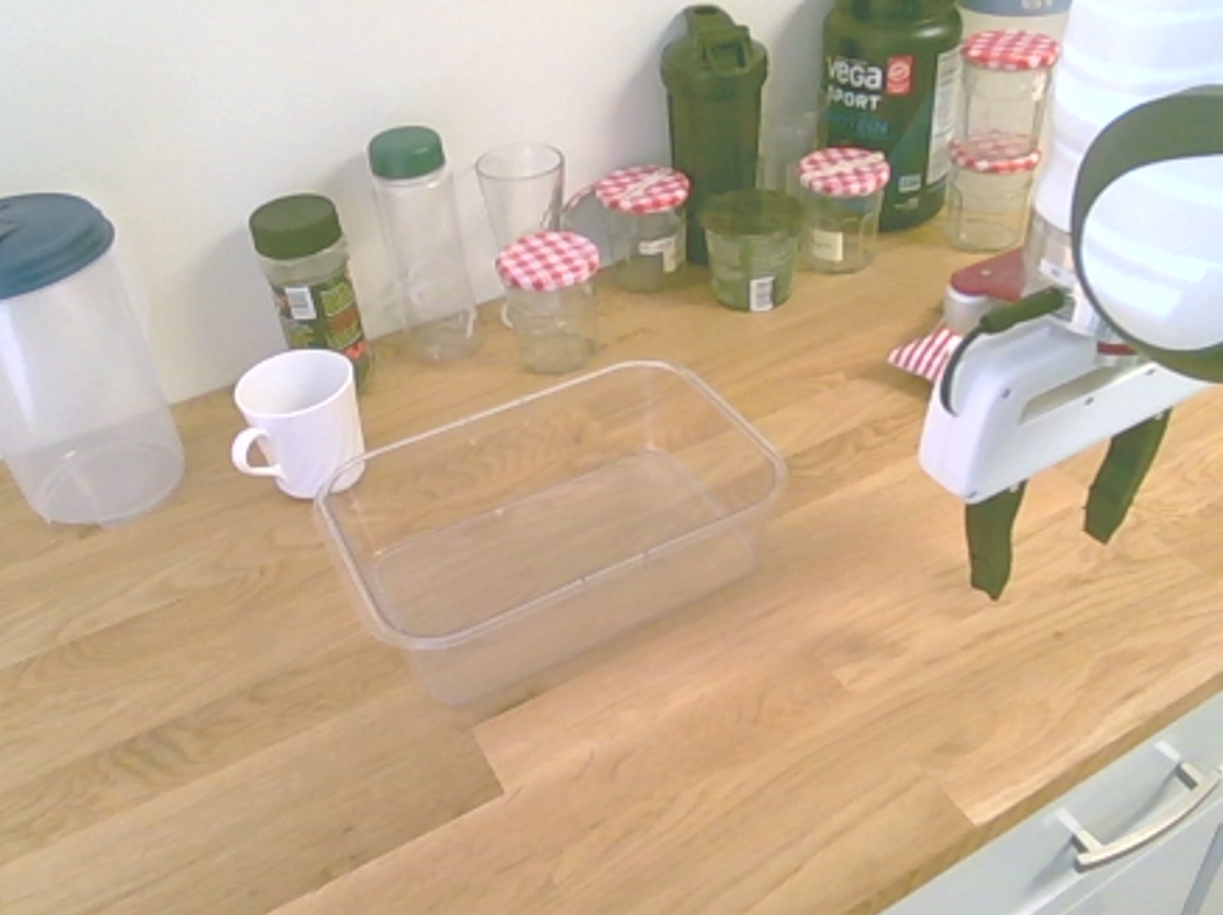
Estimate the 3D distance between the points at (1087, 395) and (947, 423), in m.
0.076
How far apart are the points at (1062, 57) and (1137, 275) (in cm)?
14.7
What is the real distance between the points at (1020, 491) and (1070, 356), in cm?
8.2
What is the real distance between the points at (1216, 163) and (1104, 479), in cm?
32.2
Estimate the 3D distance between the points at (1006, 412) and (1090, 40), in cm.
16.2
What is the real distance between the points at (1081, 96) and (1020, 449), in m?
0.163
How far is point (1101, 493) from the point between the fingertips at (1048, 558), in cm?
4.8
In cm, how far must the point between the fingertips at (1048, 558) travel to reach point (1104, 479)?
5.4
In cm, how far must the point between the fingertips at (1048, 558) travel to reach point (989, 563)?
5.7
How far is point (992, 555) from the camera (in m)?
0.589
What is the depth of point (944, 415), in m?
0.515
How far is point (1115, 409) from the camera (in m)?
0.551
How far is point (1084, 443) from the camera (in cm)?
55.3
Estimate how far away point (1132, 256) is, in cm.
36.5
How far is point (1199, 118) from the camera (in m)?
0.346
